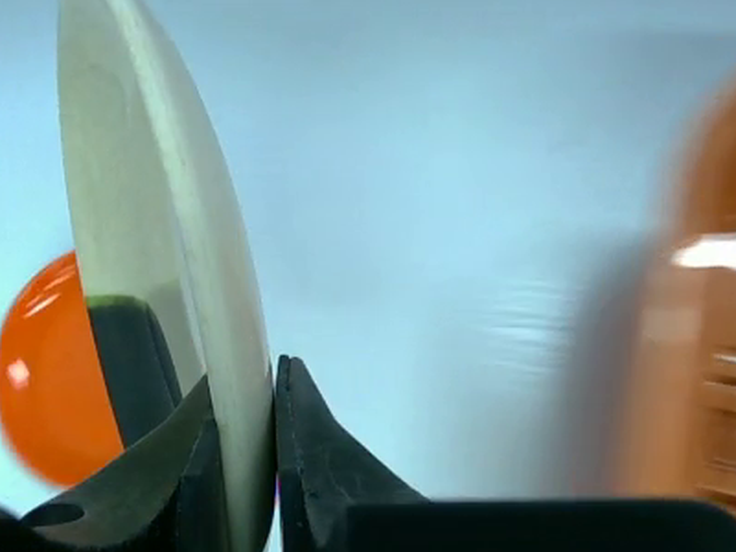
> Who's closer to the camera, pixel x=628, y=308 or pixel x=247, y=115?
Pixel x=628, y=308.
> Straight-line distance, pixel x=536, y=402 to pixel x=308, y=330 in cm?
13.4 cm.
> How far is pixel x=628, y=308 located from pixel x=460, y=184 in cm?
11.7 cm.
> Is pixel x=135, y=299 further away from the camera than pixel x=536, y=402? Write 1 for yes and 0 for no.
0
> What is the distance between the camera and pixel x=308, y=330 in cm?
43.1 cm.
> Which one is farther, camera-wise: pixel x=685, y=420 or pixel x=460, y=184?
Pixel x=460, y=184.
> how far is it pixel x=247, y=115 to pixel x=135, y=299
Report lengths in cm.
28.7 cm.
